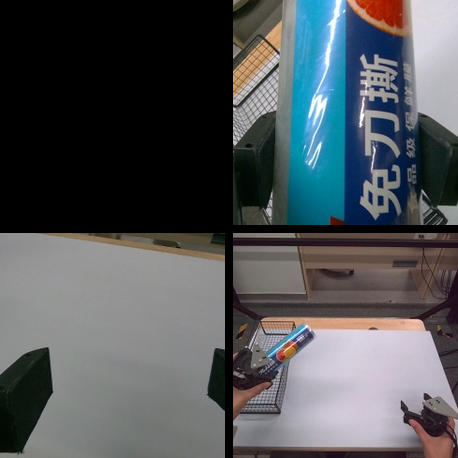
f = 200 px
The depth of the spot at pixel (288, 112) is 0.068m.
Looking through the camera, the tube at pixel (347, 112) is about 0.063m away.
As the crow flies, the tube at pixel (347, 112) to the spot at pixel (288, 112) is 0.021m.
Seen from the camera, of the spot at pixel (425, 9) and the spot at pixel (329, 101) the further one is the spot at pixel (425, 9).
